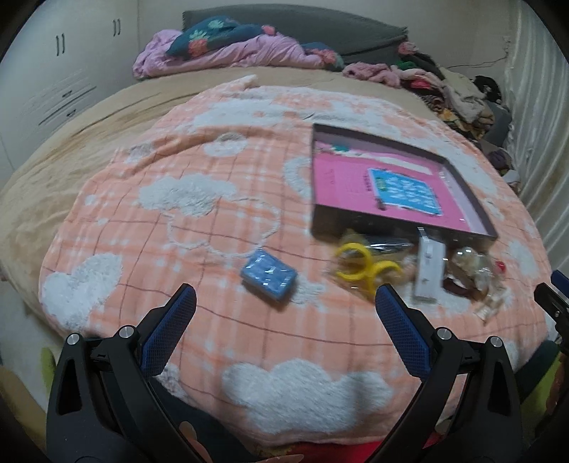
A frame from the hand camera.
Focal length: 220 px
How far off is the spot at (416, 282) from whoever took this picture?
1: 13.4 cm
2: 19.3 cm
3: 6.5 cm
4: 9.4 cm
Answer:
2
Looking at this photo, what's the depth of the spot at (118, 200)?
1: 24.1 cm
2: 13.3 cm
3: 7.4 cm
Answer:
1
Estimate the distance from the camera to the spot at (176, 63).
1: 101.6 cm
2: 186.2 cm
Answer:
1
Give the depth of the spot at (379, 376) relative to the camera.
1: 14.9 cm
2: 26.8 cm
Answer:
1
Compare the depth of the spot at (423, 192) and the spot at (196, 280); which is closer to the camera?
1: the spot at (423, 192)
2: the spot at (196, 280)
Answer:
2
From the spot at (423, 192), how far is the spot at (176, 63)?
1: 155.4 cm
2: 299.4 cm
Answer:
1
